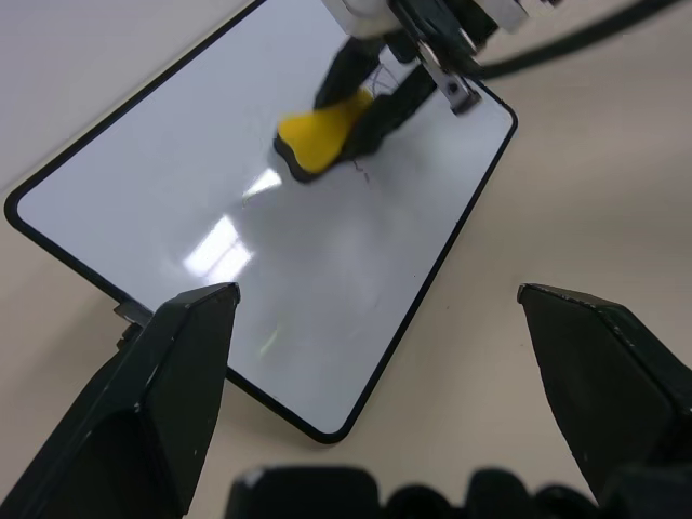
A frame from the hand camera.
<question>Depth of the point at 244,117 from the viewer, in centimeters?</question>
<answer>Its depth is about 24.1 centimeters.</answer>
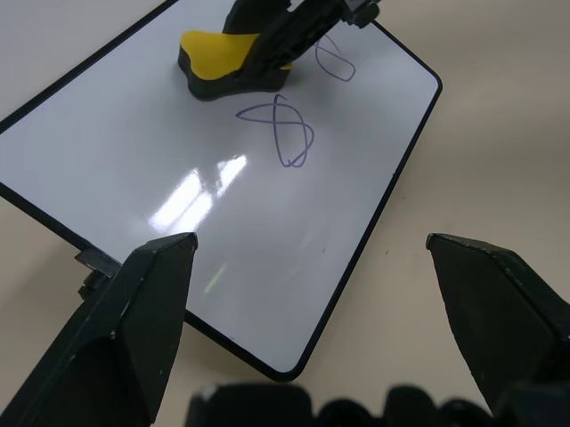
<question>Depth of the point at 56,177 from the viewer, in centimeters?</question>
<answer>Its depth is about 16.5 centimeters.</answer>
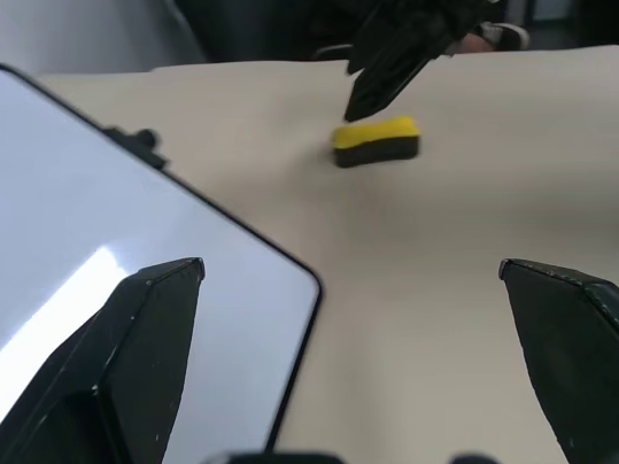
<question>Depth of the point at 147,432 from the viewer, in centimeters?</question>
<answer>Its depth is about 7.0 centimeters.</answer>
